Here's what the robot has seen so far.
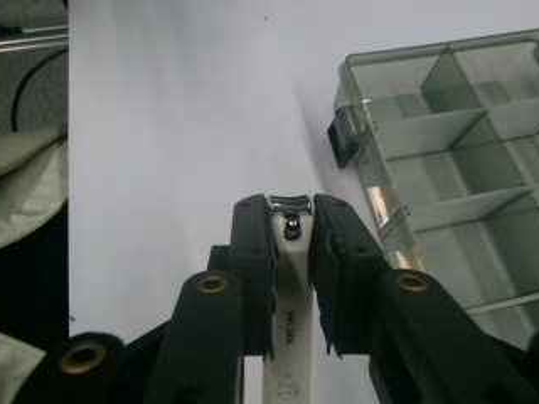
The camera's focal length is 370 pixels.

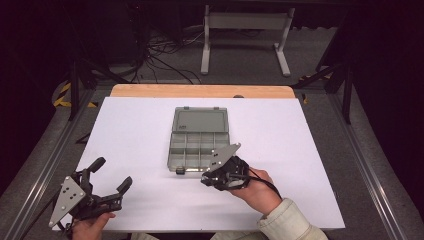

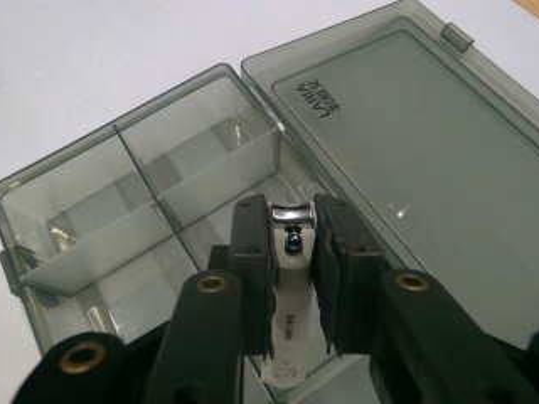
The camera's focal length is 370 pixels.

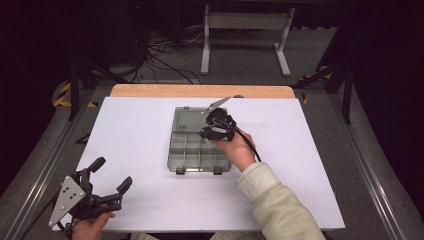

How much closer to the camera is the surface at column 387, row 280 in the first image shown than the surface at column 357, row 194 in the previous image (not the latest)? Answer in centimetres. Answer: 12.2 centimetres
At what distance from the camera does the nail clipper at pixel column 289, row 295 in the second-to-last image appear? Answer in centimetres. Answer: 9.1 centimetres
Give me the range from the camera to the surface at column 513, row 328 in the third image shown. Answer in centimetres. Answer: 16.8 centimetres
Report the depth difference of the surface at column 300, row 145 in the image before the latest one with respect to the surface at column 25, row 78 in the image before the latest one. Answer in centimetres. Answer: -6.9 centimetres
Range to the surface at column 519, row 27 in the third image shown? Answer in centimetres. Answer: 24.5 centimetres
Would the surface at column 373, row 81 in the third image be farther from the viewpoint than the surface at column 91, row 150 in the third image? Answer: Yep
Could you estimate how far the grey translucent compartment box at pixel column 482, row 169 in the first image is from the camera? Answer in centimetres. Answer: 21.1 centimetres
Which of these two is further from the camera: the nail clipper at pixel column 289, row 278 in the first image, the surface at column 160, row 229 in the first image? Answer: The surface at column 160, row 229 in the first image
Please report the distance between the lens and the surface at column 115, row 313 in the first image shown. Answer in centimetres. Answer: 18.6 centimetres
